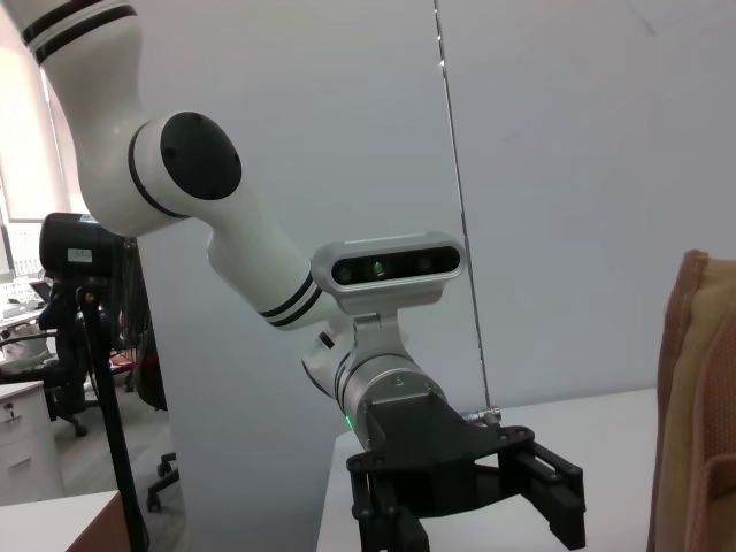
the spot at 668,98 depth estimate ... 32.0 in
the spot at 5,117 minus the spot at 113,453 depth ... 129.7 in
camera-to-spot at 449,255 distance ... 16.6 in
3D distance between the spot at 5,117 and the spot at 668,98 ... 200.6 in
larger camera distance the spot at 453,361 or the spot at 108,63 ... The spot at 453,361
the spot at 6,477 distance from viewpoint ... 97.8 in
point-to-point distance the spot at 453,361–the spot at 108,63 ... 21.3 in
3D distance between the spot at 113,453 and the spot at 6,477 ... 46.3 in
